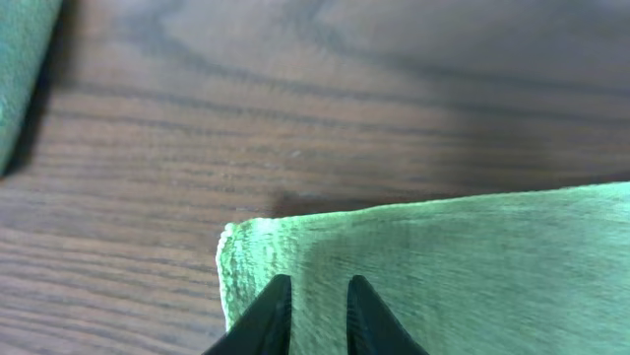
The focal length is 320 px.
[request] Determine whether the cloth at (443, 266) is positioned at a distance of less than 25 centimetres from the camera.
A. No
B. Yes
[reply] B
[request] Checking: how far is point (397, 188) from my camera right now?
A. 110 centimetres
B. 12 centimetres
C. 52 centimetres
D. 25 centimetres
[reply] B
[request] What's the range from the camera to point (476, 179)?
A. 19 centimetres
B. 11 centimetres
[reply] B
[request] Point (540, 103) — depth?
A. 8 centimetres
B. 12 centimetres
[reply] B
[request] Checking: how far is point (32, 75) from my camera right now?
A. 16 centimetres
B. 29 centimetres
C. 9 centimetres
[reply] A
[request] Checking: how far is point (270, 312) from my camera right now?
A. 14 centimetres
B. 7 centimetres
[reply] B
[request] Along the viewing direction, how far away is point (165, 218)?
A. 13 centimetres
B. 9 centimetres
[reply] A
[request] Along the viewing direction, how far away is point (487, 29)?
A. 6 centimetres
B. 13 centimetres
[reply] B
